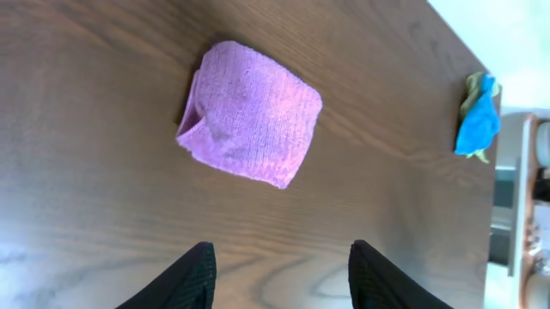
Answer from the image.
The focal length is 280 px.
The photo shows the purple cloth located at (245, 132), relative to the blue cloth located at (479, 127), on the left.
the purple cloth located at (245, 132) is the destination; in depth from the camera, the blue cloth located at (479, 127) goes closer
